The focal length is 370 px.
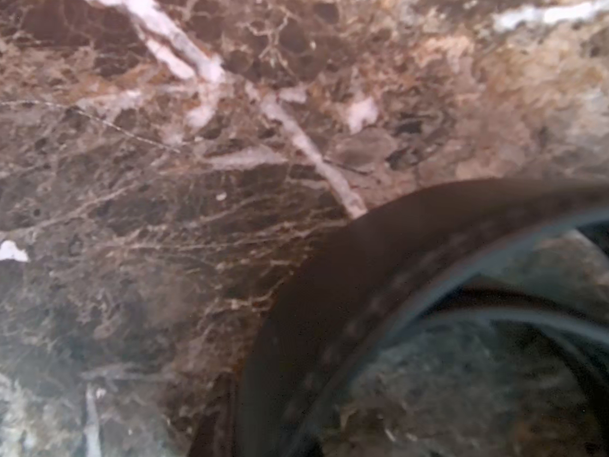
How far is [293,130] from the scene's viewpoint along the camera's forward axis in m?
0.094

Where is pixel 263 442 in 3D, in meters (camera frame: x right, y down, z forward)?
(-0.008, 0.033, 0.066)

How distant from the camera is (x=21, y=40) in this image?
0.275 feet

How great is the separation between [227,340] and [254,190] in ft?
0.124

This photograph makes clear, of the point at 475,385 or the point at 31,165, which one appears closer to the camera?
the point at 31,165

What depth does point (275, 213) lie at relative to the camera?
0.096 meters

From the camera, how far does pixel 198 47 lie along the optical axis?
89 mm

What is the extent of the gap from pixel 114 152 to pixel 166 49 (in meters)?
0.029

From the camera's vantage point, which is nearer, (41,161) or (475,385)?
(41,161)

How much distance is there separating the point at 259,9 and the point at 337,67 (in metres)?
0.024

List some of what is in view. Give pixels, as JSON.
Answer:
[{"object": "belt coil", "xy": [311, 312]}]

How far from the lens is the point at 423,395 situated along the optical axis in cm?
10.7

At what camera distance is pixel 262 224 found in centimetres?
9.6

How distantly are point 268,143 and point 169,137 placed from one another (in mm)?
26

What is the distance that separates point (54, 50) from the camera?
0.279 feet

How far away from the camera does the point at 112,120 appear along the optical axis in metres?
0.089

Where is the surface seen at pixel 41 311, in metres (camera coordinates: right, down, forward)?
(-0.071, 0.021, 0.094)
